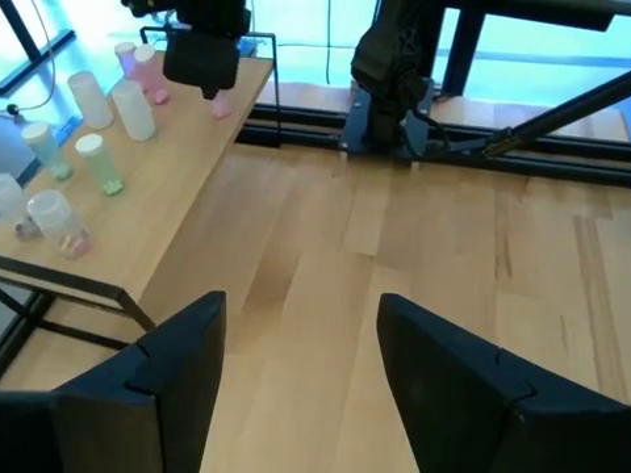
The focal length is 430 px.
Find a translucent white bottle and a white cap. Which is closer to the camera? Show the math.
Translucent white bottle: pixel (49, 209), depth ~ 35.7 cm
White cap: pixel (91, 143), depth ~ 40.1 cm
Comparison: 35.7 < 40.1
Closer: translucent white bottle
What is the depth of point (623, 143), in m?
0.590
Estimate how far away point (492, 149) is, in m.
0.584
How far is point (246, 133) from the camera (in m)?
0.696
